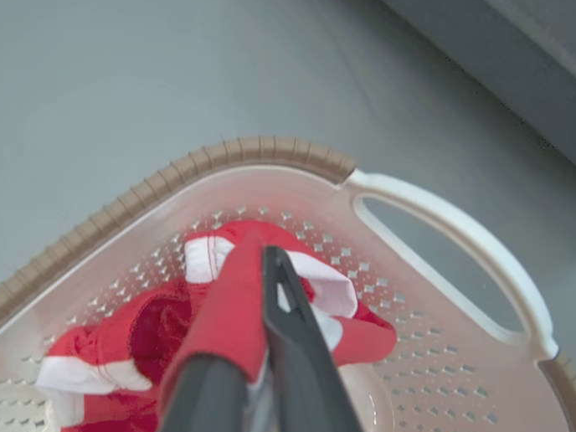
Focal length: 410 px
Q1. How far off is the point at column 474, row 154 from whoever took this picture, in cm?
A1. 40.6 cm.

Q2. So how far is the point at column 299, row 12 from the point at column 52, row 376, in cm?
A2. 39.5 cm.

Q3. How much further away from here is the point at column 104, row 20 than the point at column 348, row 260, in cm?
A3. 15.5 cm.

